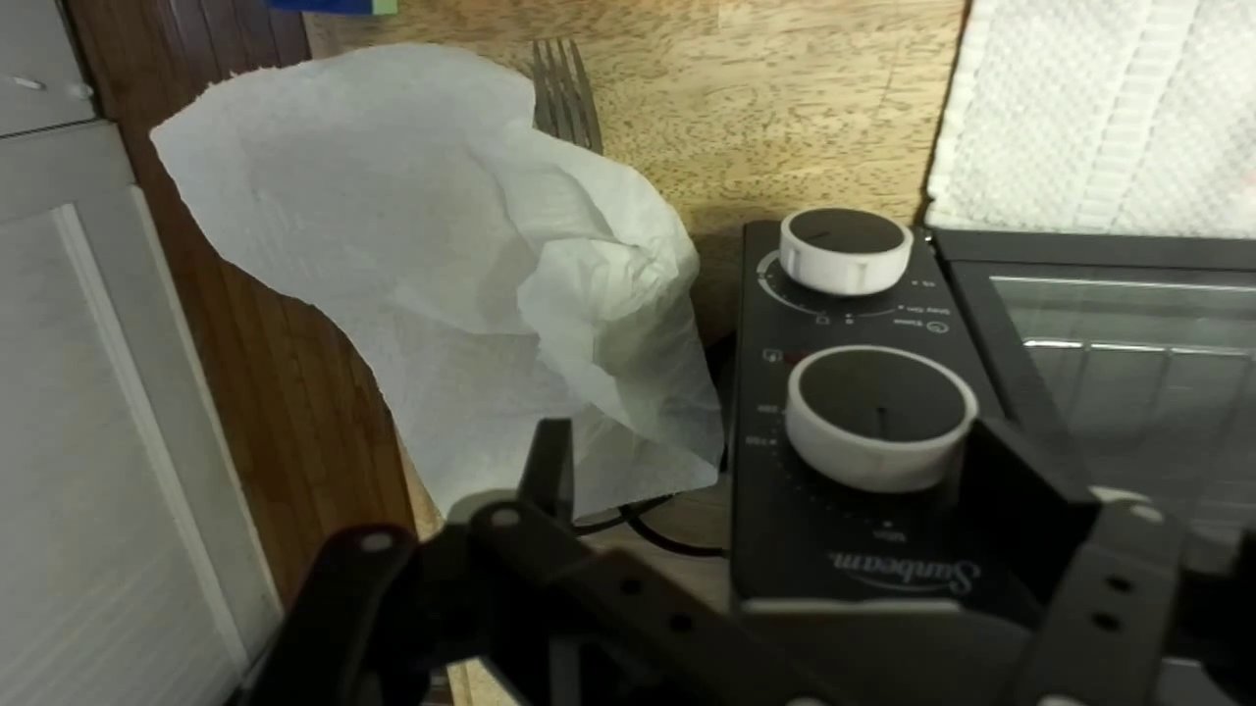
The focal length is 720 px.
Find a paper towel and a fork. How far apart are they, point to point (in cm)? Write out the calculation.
Paper towel: at (441, 226), depth ≈ 30.1 cm
Fork: at (567, 103), depth ≈ 30.1 cm
Offset in the image plane ≈ 7.4 cm
Depth offset = 30.1 − 30.1 = 0.0 cm
Distance = √(offset in the image plane² + depth offset²) = √(7.4² + 0.0²) = 7.4 cm
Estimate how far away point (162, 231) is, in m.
1.443
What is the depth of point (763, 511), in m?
0.165
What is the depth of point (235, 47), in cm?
125.3
